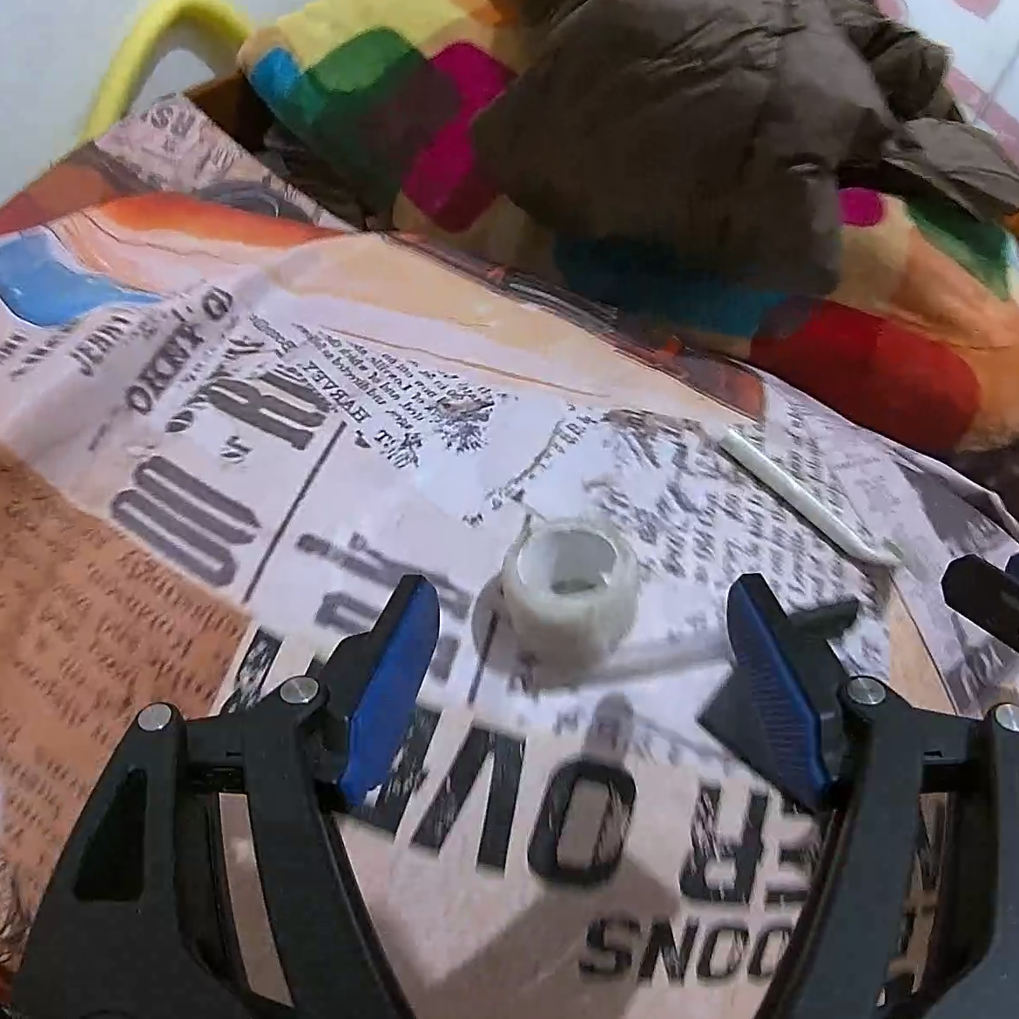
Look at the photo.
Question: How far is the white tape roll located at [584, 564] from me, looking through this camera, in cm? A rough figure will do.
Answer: 15

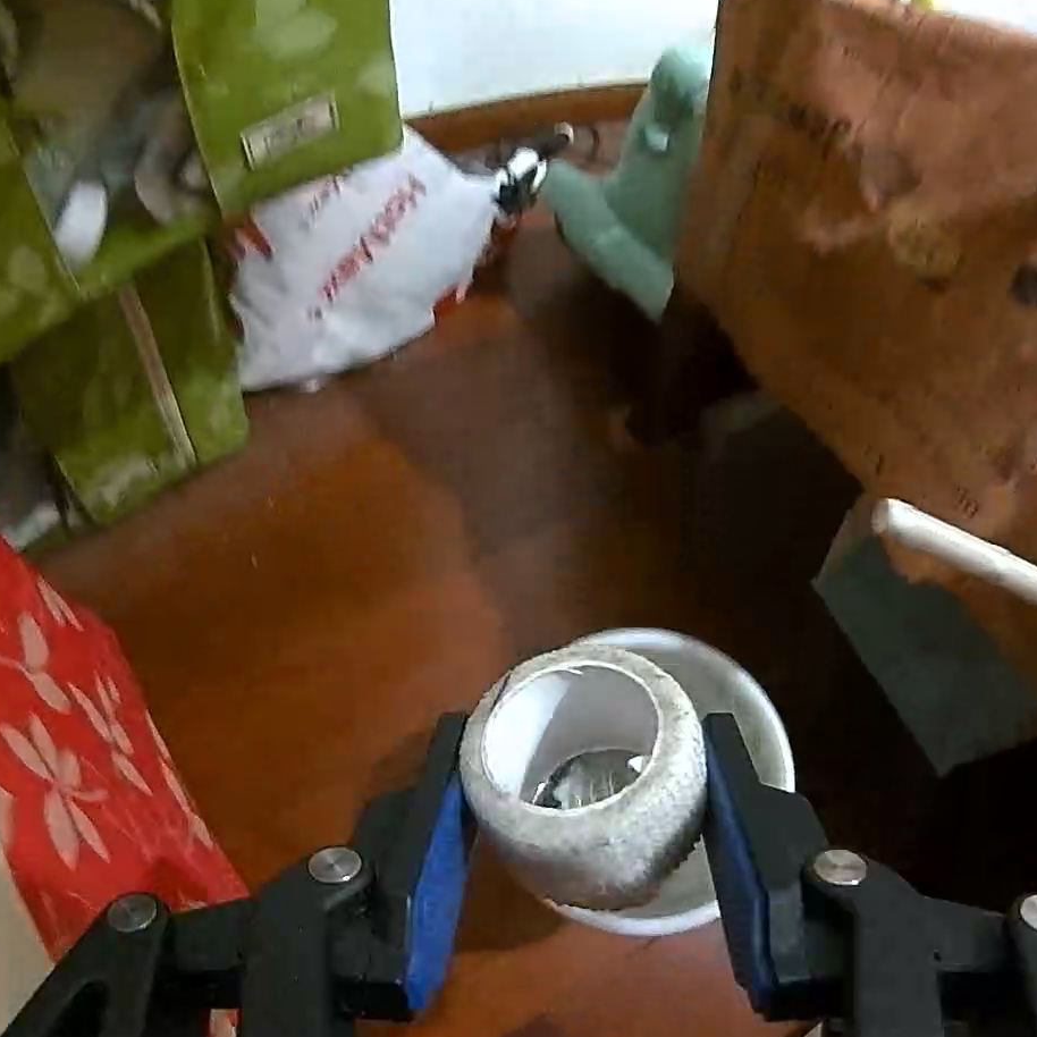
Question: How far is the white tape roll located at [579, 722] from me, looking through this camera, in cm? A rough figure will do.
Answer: 12

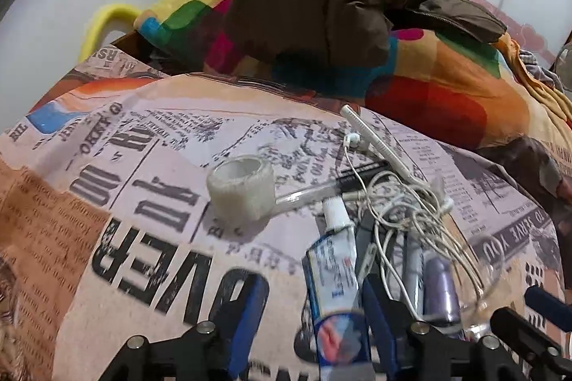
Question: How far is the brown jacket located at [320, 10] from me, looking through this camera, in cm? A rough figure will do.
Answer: 17

